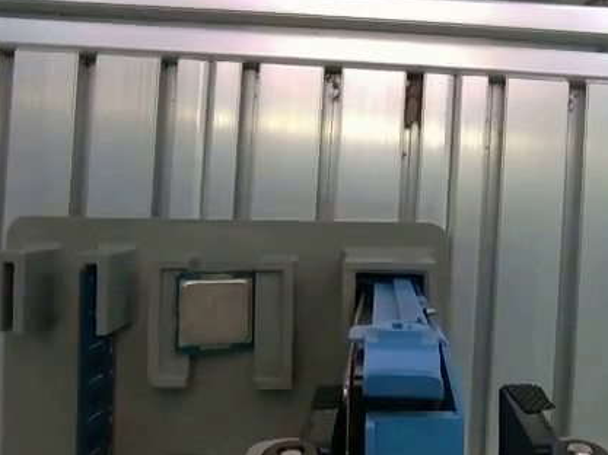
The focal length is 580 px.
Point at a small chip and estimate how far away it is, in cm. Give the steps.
Pixel: (215, 312)
Endpoints: (178, 312), (251, 313)
Span in the image = √((251 - 178)² + (313 - 312)²) = 73 px
Physical span ≈ 3.2 cm
Depth = focal length · physical span / span in the image = 580 · 3.2 / 73 = 25.4 cm
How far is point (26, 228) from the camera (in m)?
0.270
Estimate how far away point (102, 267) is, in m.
0.248
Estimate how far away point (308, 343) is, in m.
0.267
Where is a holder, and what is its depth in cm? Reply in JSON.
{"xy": [306, 245], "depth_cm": 26.9}
